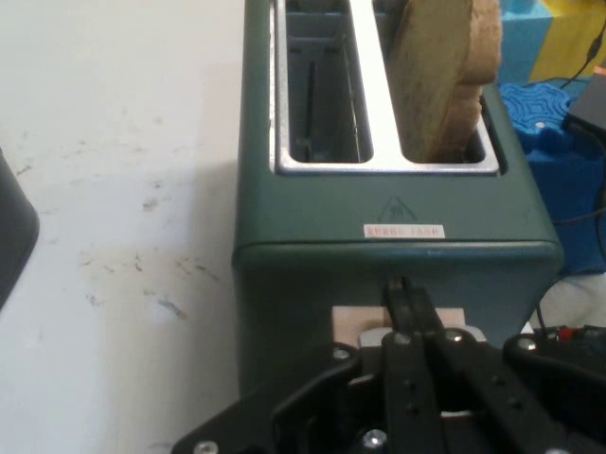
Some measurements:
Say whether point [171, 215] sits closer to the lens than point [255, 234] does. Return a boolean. false
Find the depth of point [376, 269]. roughly 0.211 m
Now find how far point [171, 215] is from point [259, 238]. roughly 0.229 m
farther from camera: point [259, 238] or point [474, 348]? point [259, 238]
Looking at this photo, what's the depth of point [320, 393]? roughly 0.127 m
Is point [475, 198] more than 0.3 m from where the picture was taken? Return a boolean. false
